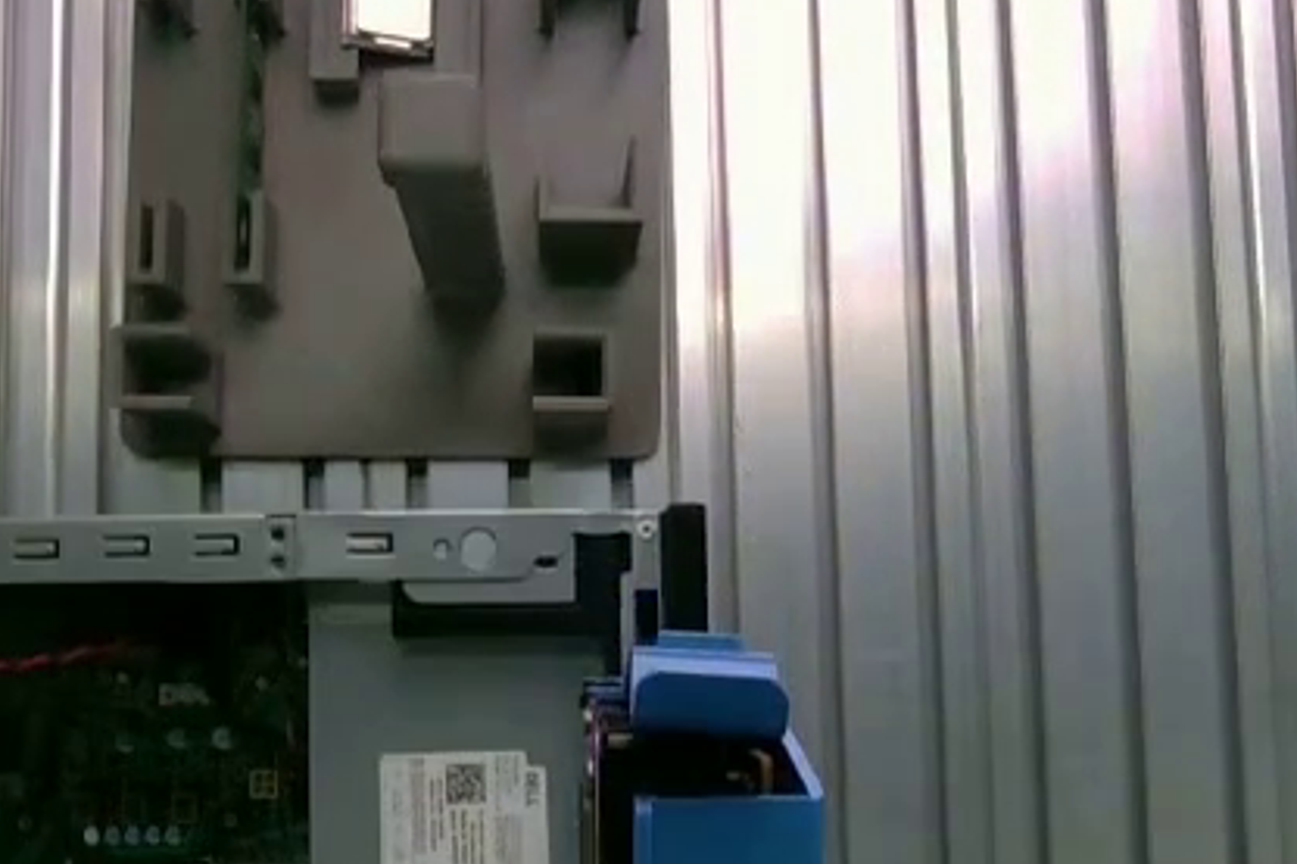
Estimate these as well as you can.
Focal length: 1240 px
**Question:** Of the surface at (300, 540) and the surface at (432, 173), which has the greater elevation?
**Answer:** The surface at (300, 540)

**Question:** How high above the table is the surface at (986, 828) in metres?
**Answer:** Around 0.000 meters

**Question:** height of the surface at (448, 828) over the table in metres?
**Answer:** Around 0.157 meters

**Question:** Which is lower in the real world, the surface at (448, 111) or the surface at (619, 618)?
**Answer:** The surface at (448, 111)

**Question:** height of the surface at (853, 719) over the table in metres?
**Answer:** Around 0.000 meters

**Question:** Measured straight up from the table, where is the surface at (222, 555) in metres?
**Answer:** Around 0.172 meters

